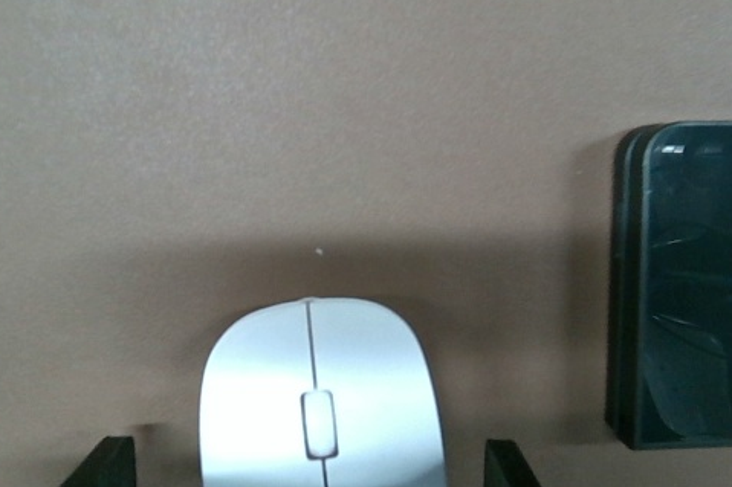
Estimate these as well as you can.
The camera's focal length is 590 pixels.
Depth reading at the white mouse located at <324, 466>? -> 13.8 centimetres.
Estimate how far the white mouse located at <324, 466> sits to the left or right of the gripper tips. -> That's 0.5 centimetres right.
